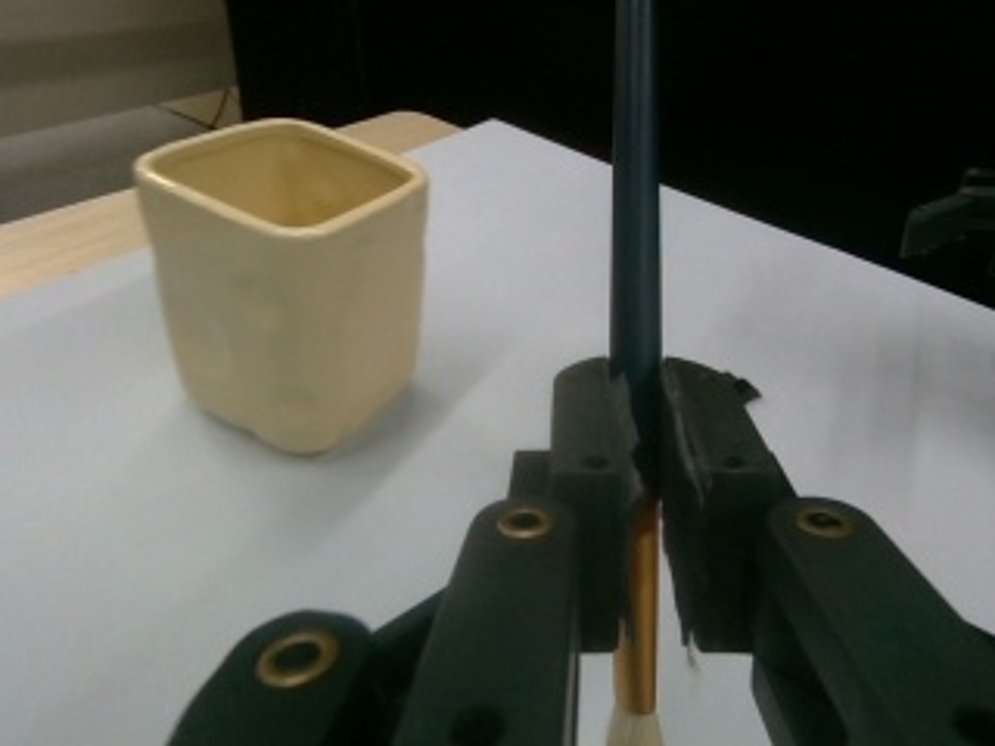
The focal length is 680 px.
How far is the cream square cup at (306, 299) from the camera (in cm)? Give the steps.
True span ~ 13.8 cm
Opposite edges: (268, 118), (337, 444)
Span in the image = sqrt((337 - 268)**2 + (444 - 118)**2) = 333 px
Depth = focal length * true span / span in the image = 680 * 13.8 / 333 = 28.2 cm
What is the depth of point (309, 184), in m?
0.30
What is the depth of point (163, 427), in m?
0.28
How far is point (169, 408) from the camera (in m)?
0.29
